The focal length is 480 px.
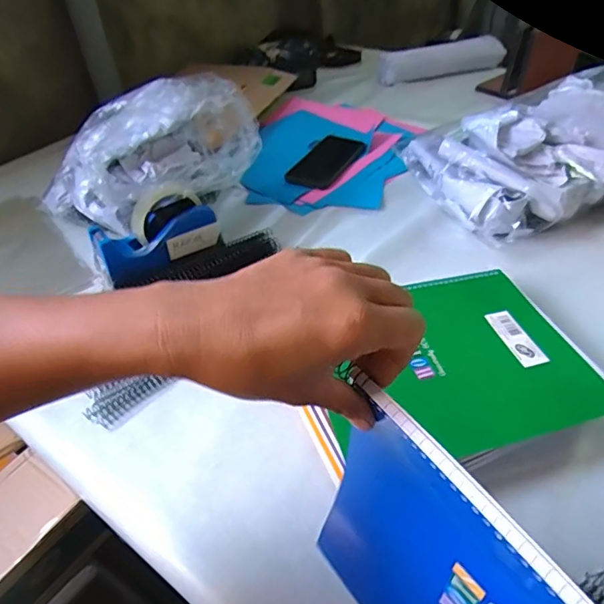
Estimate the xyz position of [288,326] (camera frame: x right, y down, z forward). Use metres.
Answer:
(-0.006, 0.011, 0.210)

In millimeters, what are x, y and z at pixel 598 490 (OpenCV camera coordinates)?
(253, 160, 411)

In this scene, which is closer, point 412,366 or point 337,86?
point 412,366

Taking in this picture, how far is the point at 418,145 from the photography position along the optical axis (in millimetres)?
755

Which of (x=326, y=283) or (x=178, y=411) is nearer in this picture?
(x=326, y=283)

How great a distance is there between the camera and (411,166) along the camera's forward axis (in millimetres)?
773

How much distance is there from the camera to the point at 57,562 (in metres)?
0.72

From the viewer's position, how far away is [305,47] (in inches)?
48.62

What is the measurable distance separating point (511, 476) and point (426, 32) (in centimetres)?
216.6

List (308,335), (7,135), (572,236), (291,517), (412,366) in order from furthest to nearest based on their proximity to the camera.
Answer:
(7,135) > (572,236) > (412,366) > (291,517) > (308,335)

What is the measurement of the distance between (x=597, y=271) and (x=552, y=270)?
0.05 meters

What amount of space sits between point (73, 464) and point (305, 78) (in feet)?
3.17

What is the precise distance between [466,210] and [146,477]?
50.2 centimetres

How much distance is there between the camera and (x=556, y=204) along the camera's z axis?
0.62 m

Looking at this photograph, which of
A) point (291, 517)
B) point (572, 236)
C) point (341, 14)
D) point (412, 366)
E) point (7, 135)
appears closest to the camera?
point (291, 517)

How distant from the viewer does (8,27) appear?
93.0 centimetres

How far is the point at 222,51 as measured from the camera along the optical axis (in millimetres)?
1327

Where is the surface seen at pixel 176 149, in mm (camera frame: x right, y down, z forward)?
(-173, -208, 660)

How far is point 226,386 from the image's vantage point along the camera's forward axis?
21.6 cm

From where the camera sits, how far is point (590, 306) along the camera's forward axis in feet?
1.85

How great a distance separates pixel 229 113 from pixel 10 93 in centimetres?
61.6

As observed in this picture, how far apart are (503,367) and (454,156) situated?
1.151 ft

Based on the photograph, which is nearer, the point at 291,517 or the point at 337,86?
the point at 291,517
